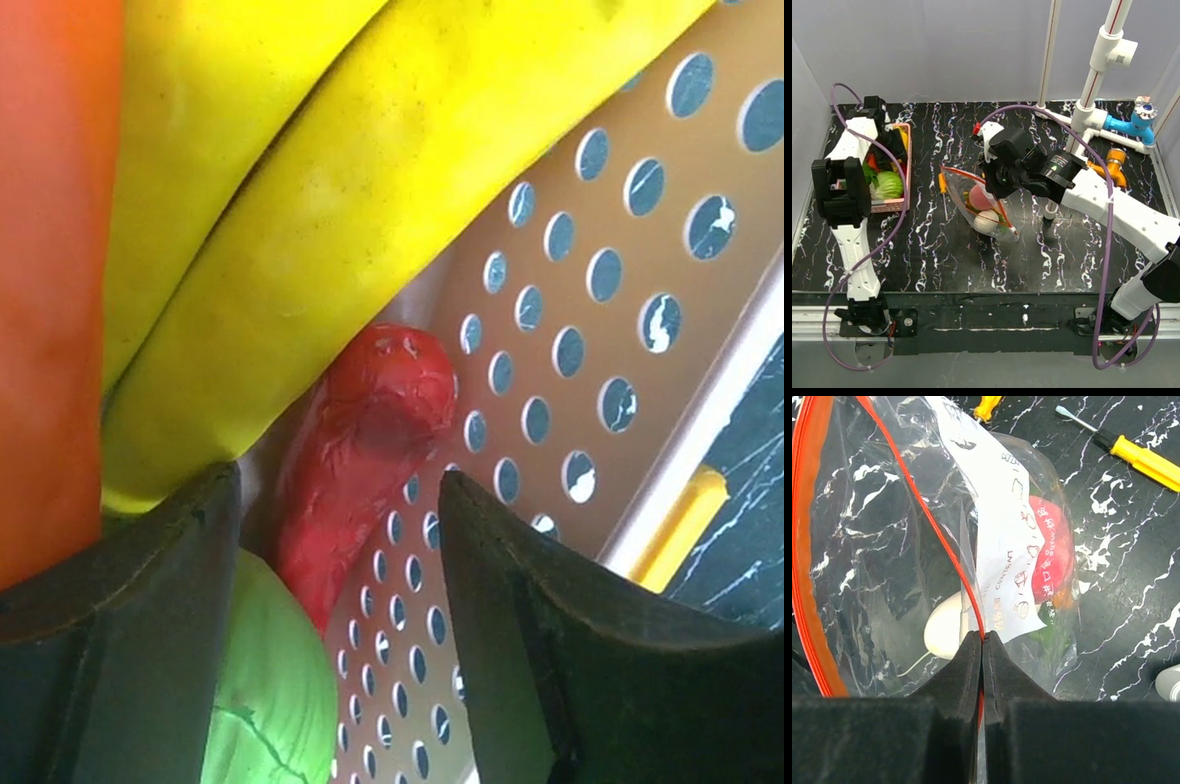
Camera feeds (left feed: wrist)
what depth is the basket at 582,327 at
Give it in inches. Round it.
Roughly 5 inches
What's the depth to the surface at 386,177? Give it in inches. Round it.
Roughly 4 inches
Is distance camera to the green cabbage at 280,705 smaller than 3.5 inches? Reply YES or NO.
NO
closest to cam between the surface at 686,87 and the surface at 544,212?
The surface at 686,87
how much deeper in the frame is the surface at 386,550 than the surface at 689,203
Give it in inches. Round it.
Roughly 3 inches
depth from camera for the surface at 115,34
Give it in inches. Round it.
Roughly 3 inches
